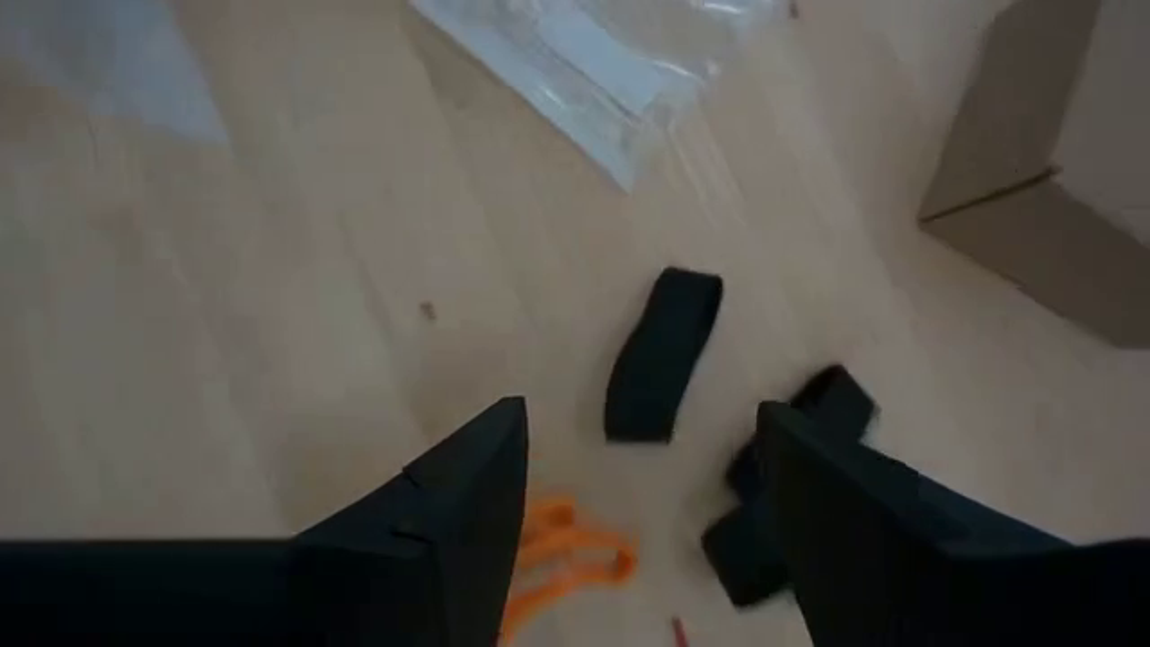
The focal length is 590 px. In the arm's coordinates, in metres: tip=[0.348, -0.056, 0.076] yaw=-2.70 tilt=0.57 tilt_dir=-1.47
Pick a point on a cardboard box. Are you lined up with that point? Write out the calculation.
Cardboard box: pixel (1035, 203)
Spot straight below the gripper: (562, 427)
Gap right in the picture ≈ 0.146 m
Gap up in the picture ≈ 0.069 m
Picture right, in the arm's axes = (cos(yaw), sin(yaw)) = (cos(-2.70), sin(-2.70)) = (-0.904, -0.427)
Picture up, in the arm's axes = (-sin(yaw), cos(yaw)) = (0.427, -0.904)
Move = gap right × picture right + gap up × picture up = 0.146 × (-0.904, -0.427) + 0.069 × (0.427, -0.904) = (-0.103, -0.125) m
Goal = tip + move = (0.348, -0.056) + (-0.103, -0.125) = (0.245, -0.181) m
Distance to move = √((-0.103)² + (-0.125)²) = 0.162 m
Lined up (within 0.02 m)? 0.162 ≥ 0.02, so no
